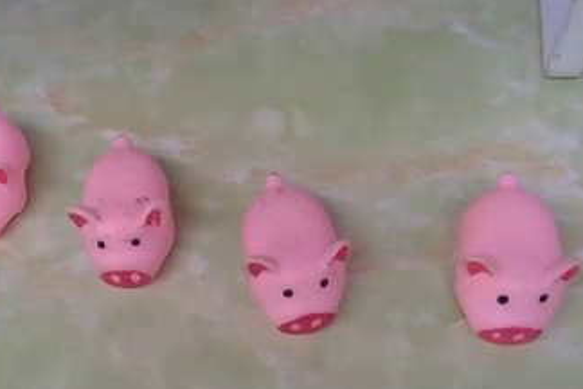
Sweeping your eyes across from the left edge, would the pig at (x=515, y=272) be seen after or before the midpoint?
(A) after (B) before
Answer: (A) after
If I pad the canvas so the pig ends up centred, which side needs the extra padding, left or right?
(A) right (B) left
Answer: (A) right
